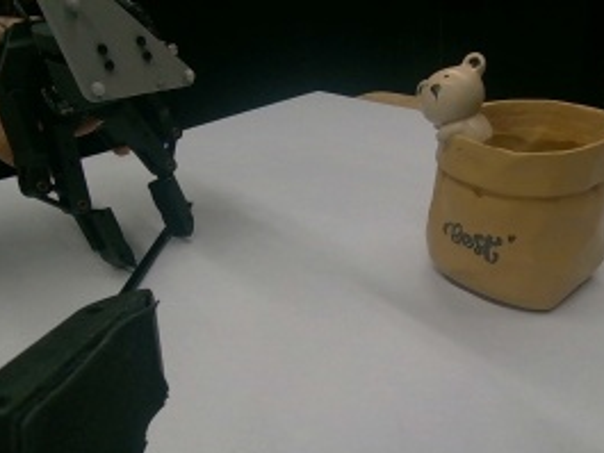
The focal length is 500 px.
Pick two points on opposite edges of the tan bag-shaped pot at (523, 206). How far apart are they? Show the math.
True span ≈ 10.1 cm
Opposite edges: (507, 304), (536, 101)
Apparent span = √((536 − 507)² + (304 − 101)²) = 205 px
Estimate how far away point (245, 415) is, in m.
0.20
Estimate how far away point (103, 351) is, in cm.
7.1
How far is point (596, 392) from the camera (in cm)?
18.7
